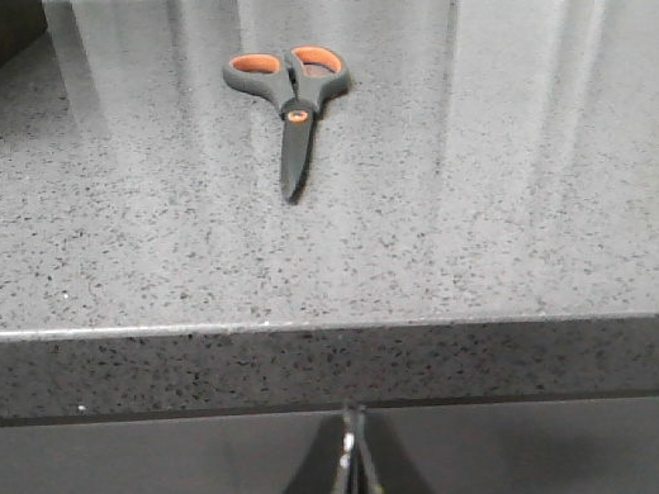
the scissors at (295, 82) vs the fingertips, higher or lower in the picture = Higher.
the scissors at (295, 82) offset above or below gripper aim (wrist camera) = Up by 2 inches.
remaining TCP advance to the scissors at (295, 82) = 12 inches.
